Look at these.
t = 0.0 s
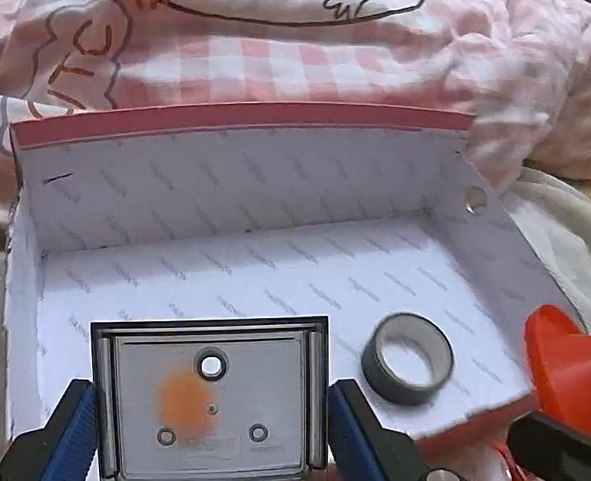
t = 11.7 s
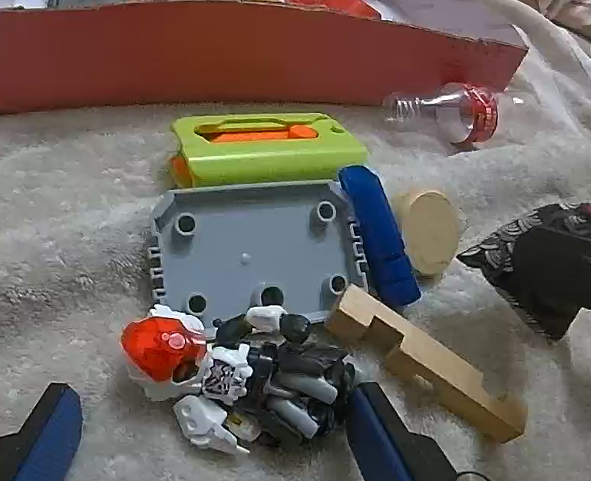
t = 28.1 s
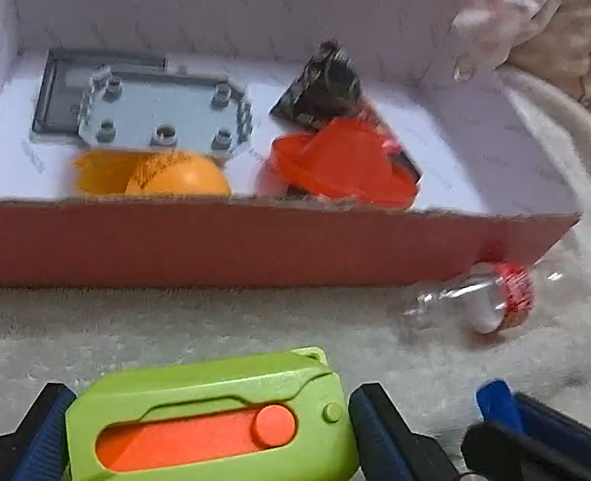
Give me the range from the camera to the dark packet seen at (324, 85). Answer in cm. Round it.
23 cm

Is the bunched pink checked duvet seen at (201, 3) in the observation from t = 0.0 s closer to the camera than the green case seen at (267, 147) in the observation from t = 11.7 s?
no

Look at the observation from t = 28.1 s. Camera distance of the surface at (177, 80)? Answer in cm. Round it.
19 cm

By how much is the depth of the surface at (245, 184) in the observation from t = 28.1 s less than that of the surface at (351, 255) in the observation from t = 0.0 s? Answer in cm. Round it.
9 cm

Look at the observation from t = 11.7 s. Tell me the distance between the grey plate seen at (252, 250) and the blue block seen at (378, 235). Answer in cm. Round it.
4 cm

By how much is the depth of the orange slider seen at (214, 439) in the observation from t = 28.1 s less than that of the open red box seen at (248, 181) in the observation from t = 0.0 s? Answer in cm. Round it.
17 cm

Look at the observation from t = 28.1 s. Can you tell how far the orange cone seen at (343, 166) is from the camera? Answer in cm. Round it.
20 cm

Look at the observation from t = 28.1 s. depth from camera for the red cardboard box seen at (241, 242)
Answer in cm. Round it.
15 cm

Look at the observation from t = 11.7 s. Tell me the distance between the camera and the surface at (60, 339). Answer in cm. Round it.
12 cm

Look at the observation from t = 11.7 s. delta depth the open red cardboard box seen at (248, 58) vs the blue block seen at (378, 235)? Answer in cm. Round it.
3 cm

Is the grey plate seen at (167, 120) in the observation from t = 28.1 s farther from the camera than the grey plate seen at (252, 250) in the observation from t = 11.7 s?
yes

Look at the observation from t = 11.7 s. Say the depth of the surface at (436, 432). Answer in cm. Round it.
13 cm

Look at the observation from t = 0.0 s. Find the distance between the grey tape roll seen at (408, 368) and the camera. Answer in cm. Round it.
24 cm

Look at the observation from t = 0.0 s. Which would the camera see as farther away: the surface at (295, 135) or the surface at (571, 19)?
the surface at (571, 19)

